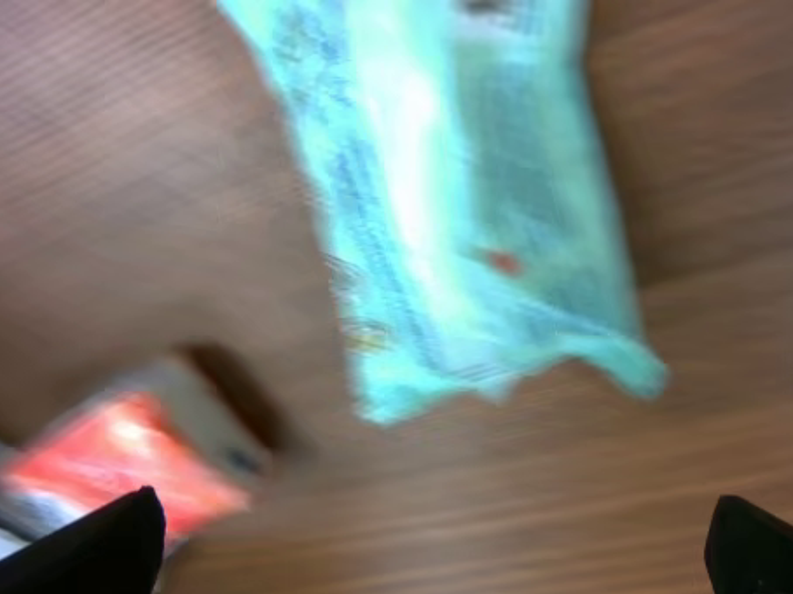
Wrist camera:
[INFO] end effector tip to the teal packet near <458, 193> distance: 8.0 centimeters.
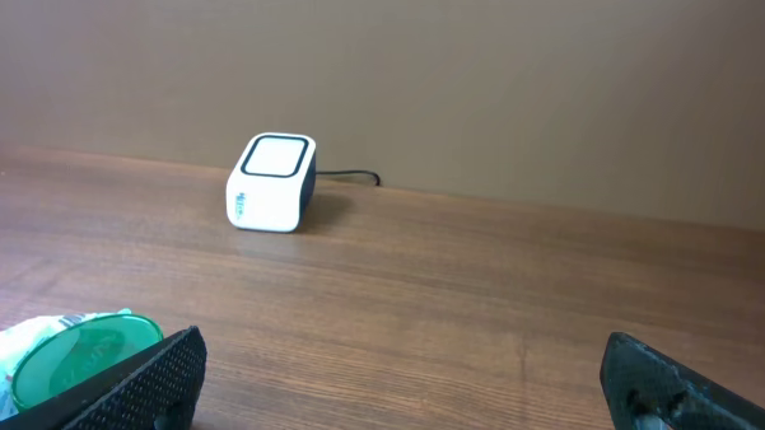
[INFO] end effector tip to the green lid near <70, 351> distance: 21.4 centimeters.
